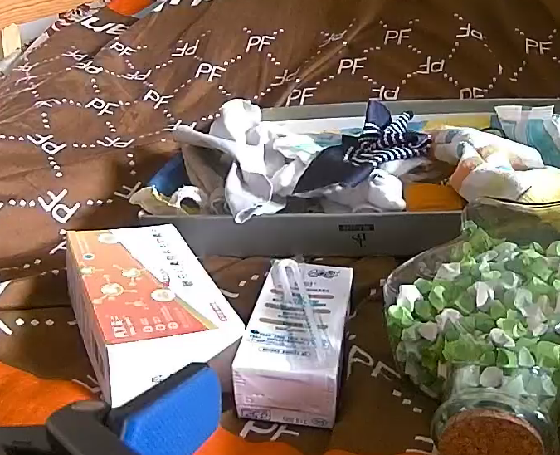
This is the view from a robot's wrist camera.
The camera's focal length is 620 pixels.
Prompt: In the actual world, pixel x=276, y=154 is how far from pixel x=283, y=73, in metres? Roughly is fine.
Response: That's roughly 0.28 metres.

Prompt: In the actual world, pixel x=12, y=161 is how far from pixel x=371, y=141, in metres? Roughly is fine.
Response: That's roughly 0.33 metres.

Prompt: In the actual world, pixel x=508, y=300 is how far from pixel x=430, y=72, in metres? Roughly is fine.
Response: That's roughly 0.45 metres.

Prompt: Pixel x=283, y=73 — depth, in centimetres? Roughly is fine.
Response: I'd estimate 73 centimetres.

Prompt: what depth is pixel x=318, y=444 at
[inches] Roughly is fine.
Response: It's roughly 12 inches from the lens.

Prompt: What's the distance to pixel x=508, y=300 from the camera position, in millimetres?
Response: Roughly 283 millimetres from the viewpoint.

